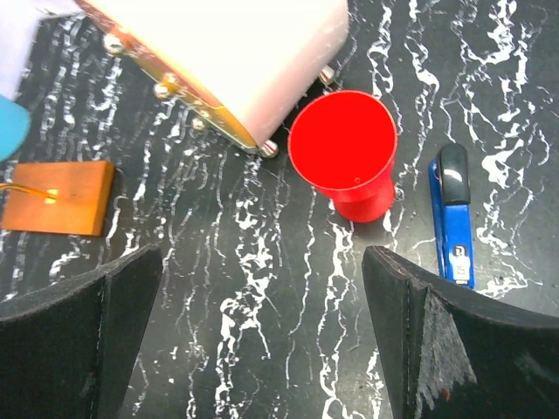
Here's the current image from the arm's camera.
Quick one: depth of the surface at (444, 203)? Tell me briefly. 338 mm, roughly.
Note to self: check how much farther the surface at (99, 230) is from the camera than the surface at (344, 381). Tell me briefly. That's about 155 mm.
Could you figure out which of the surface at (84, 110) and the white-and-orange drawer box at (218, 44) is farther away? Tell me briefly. The surface at (84, 110) is further.
